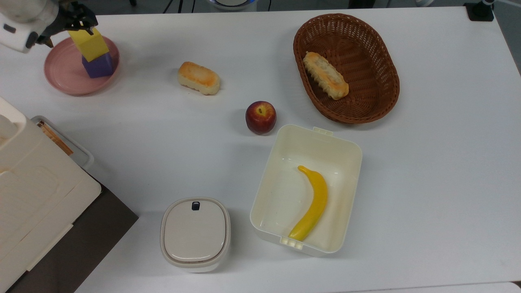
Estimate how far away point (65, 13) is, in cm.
70.6
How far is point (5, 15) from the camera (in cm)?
59.6
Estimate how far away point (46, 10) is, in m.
0.625
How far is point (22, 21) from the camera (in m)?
0.613
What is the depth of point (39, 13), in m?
0.614
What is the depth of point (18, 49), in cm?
63.0
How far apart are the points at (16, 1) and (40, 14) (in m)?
0.065
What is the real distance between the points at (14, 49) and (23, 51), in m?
0.013
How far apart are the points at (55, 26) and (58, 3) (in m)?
0.045
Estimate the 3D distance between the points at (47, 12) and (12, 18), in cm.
5.4
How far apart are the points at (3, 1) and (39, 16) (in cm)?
8.0
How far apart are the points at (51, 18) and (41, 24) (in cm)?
2.1
